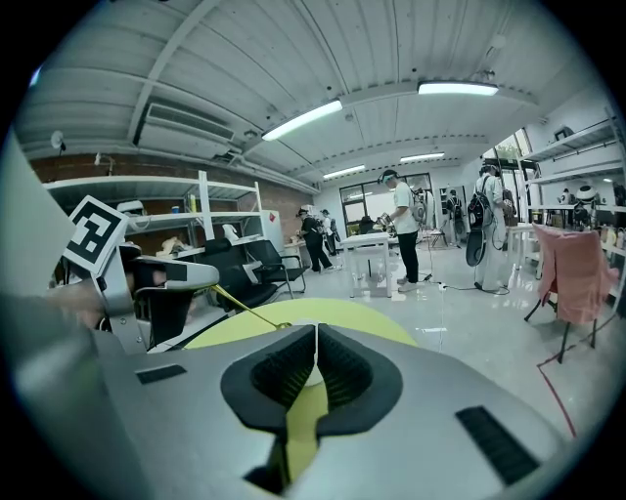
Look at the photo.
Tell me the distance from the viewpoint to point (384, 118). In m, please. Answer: 2.35
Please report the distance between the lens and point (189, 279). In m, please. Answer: 0.15
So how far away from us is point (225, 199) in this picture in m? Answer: 2.62
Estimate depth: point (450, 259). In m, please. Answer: 2.82
